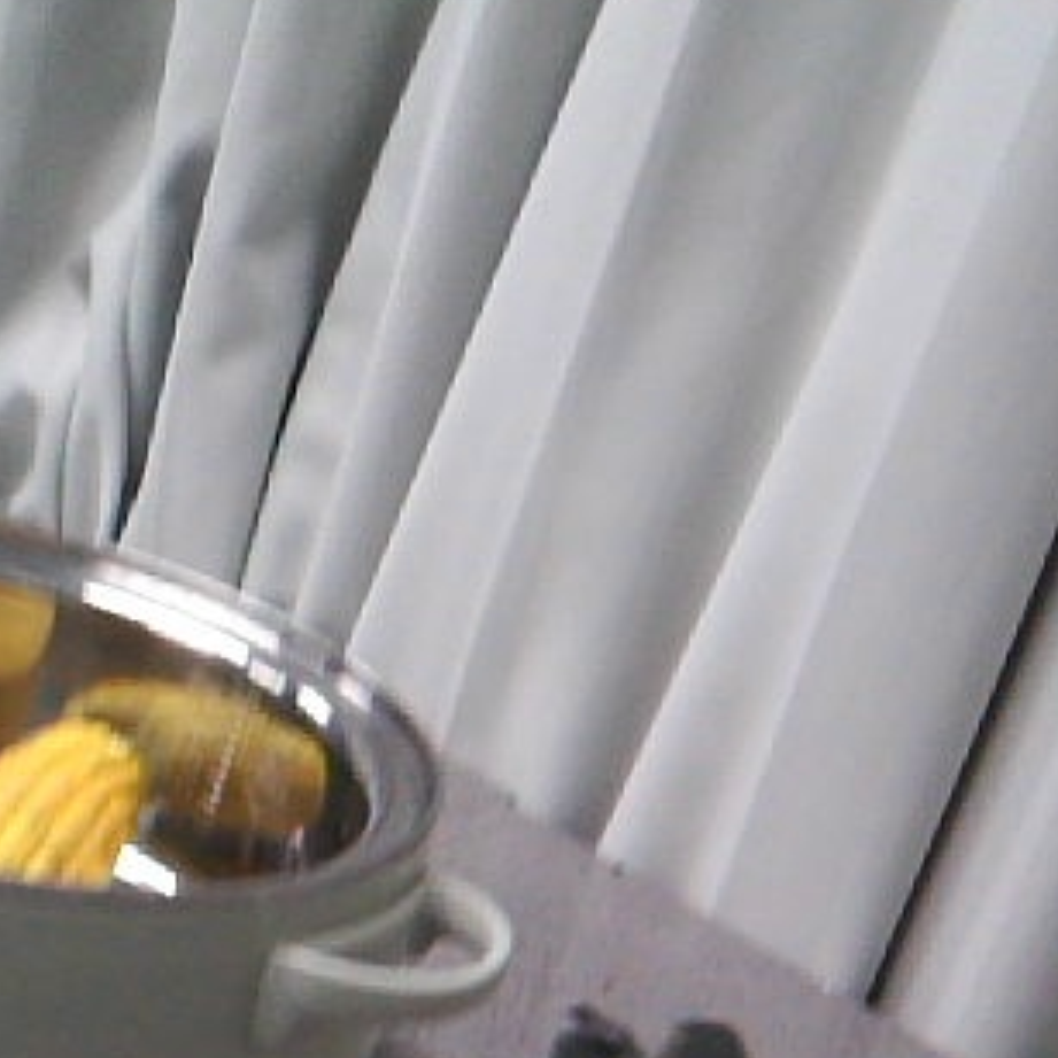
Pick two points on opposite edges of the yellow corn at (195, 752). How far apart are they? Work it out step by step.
True size ≈ 4.2 cm
Opposite edges: (180, 817), (212, 686)
Apparent size = √((212 − 180)² + (817 − 686)²) = 135 px
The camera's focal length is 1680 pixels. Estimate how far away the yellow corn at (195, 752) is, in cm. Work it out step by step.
Distance = focal length × true size ÷ apparent size = 1680 × 4.2 ÷ 135 = 52.3 cm
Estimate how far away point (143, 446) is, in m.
0.963
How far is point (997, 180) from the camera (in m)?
0.679
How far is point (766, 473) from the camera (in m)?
0.771
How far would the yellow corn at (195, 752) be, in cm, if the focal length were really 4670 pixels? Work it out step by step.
Distance = focal length × true size ÷ apparent size = 4670 × 4.2 ÷ 135 = 145.3 cm
